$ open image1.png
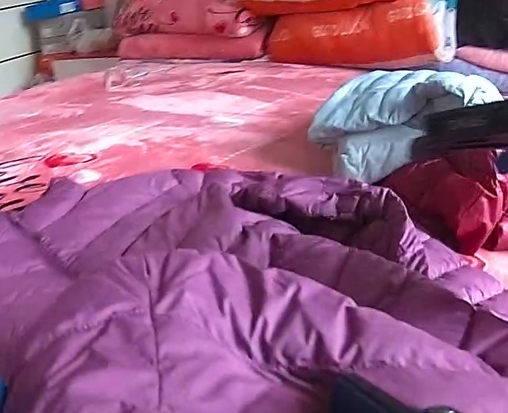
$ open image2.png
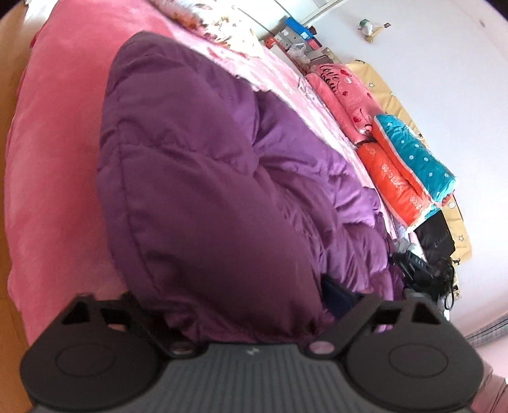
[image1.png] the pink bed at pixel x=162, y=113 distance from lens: 0.99 meters
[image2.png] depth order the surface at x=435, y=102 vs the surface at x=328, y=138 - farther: the surface at x=435, y=102
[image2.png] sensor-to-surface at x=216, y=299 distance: 0.08 meters
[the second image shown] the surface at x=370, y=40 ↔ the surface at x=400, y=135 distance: 1.14 meters
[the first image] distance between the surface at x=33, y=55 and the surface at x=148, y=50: 1.05 meters
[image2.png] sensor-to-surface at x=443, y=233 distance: 1.17 meters
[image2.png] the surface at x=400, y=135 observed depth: 1.08 meters
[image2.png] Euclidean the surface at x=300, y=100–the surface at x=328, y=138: 0.18 meters
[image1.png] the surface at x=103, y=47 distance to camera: 2.14 meters
